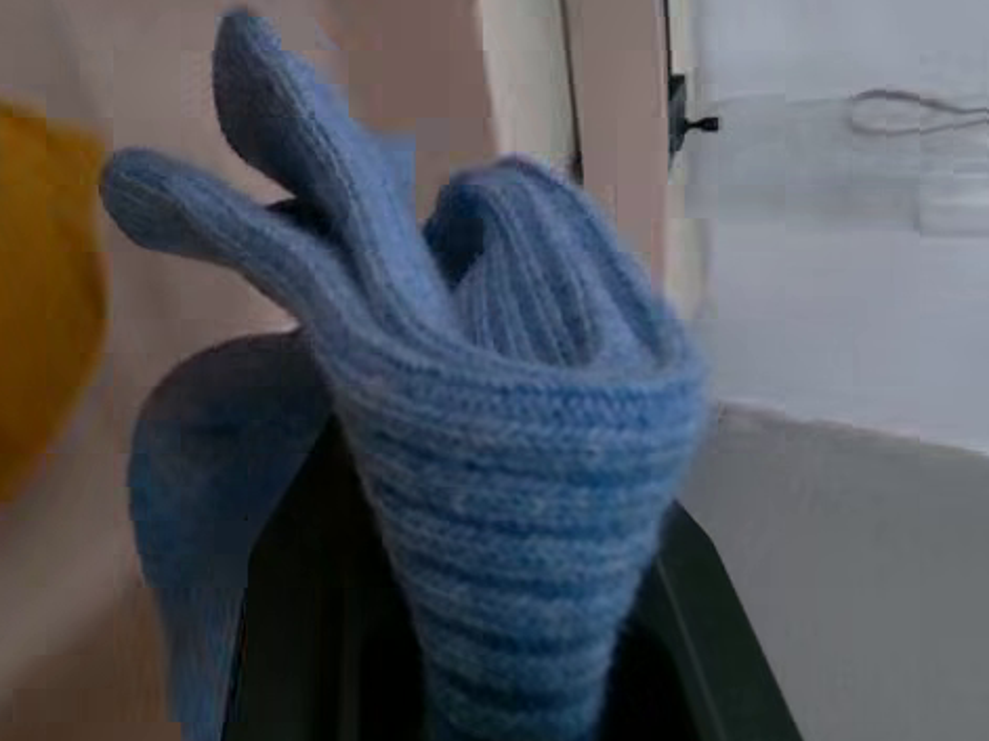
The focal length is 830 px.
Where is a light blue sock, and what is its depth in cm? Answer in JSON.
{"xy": [523, 391], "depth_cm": 5.4}
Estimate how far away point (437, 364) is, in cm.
5.6
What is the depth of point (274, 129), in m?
0.077
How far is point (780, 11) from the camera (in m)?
0.497
